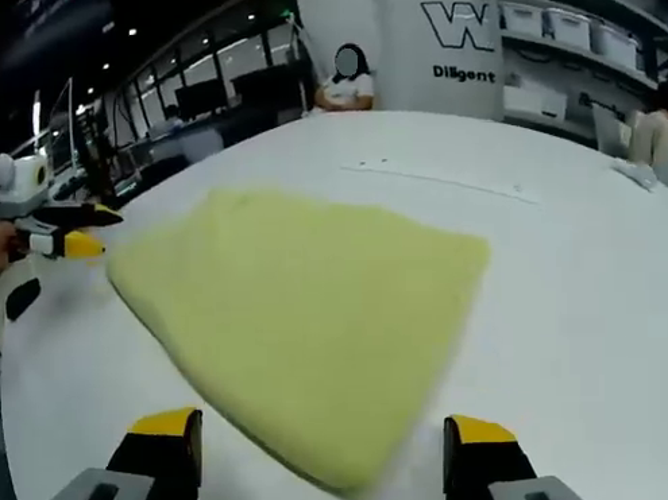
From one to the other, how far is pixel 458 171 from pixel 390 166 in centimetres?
9.8

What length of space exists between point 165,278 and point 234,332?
0.117m

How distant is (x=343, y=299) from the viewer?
18.3cm

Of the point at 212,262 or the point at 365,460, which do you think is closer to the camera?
the point at 365,460

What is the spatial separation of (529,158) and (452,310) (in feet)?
1.468

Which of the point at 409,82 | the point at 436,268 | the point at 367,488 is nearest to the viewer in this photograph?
the point at 367,488

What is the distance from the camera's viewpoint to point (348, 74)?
5.744ft

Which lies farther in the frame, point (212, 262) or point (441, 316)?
point (212, 262)

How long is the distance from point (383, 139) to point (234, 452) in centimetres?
56.7

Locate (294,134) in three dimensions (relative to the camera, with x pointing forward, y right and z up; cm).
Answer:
(72.3, -10.1, 31.6)

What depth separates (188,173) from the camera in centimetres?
59.5

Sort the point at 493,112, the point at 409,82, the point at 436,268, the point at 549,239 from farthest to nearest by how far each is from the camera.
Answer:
the point at 409,82 → the point at 493,112 → the point at 549,239 → the point at 436,268

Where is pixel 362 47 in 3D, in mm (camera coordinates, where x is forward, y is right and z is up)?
(1972, 262, 1733)

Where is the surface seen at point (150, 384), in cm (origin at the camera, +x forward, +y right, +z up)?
(14.3, -12.1, -8.5)

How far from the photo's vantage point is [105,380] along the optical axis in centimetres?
14.5

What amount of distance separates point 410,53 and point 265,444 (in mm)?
2702

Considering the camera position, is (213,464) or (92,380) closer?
(213,464)

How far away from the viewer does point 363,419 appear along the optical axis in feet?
0.386

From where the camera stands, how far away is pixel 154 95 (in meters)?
4.170

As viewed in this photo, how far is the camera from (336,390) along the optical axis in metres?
0.133

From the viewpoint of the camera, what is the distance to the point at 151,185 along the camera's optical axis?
7.273 ft

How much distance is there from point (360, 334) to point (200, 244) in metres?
0.201

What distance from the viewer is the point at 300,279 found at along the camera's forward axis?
206mm
